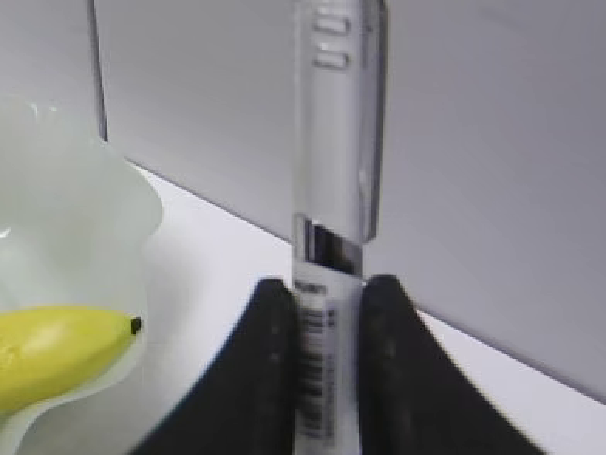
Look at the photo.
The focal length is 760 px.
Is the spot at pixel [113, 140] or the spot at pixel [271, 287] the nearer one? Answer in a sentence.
Pretty sure it's the spot at pixel [271, 287].
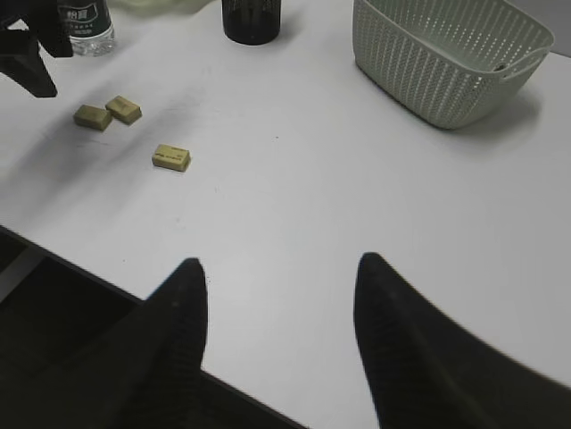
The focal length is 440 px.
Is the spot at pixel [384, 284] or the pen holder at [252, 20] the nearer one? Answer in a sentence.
Pretty sure it's the spot at pixel [384, 284].
